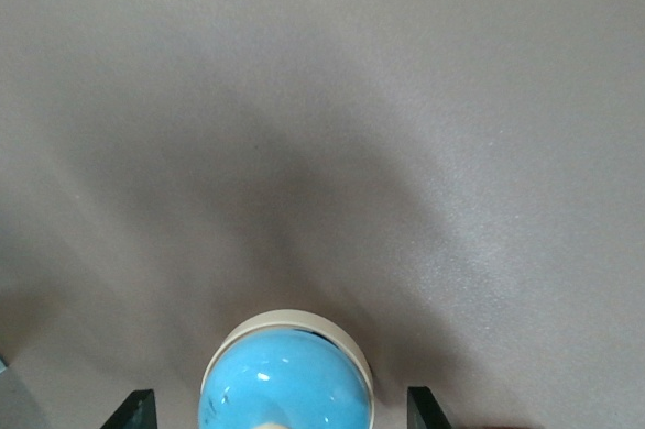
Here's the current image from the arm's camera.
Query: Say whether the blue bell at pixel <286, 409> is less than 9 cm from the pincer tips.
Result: Yes
